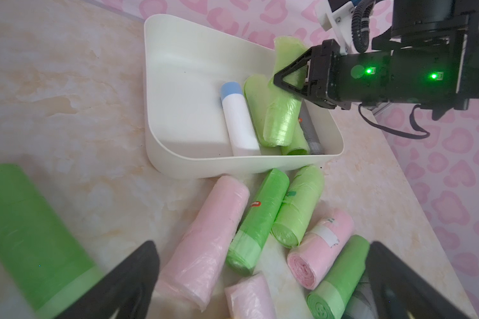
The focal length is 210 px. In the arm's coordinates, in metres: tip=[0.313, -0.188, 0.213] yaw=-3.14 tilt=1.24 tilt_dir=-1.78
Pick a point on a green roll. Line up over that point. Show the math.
Green roll: pixel (22, 232)
Going straight down, the gripper lands at: (166, 295)
Gap right in the image ≈ -0.128 m
Gap up in the image ≈ 0.032 m
Image right, in the arm's axes = (cos(yaw), sin(yaw)) = (cos(-3.14), sin(-3.14)) = (-1.000, -0.002)
Image up, in the arm's axes = (-sin(yaw), cos(yaw)) = (0.002, -1.000)
Move = gap right · image right + gap up · image up = -0.128 · (-1.000, -0.002) + 0.032 · (0.002, -1.000) = (0.128, -0.032) m
Goal = tip + move = (0.313, -0.188) + (0.128, -0.032) = (0.441, -0.220) m
Length of the move = √(0.128² + (-0.032)²) = 0.132 m
Lined up already (within 0.02 m)? 0.132 ≥ 0.02, so no
